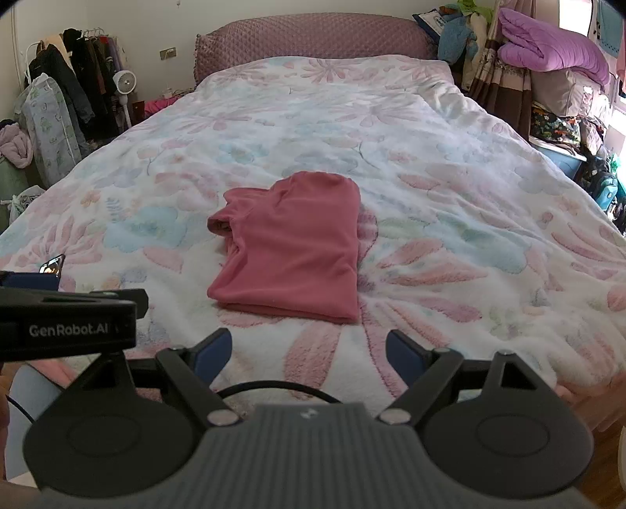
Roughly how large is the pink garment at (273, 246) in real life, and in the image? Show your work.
True size ≈ 19.8 cm
Opposite edges: (225, 246), (358, 247)
Size in pixels = √((358 − 225)² + (247 − 246)²) = 133 px
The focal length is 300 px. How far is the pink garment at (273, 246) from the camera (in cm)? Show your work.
Distance from the camera = focal length × true size / size in pixels = 300 × 19.8 / 133 = 44.7 cm
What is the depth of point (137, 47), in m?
1.87
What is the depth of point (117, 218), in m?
0.54
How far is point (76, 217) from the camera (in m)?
0.56
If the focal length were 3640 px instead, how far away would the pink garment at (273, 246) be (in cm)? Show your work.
Distance from the camera = focal length × true size / size in pixels = 3640 × 19.8 / 133 = 541.9 cm
